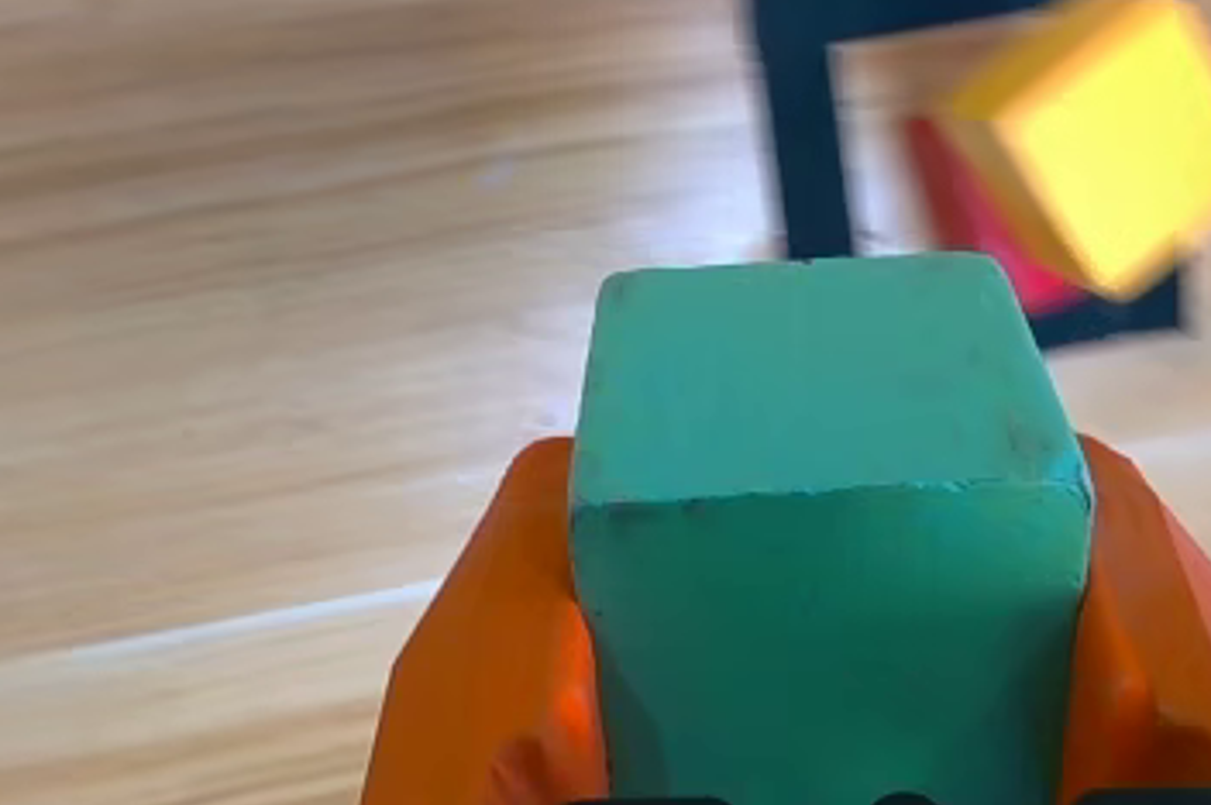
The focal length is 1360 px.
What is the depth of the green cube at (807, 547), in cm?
11.3
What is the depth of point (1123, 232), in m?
0.242
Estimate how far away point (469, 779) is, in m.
0.099
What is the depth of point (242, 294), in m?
0.301
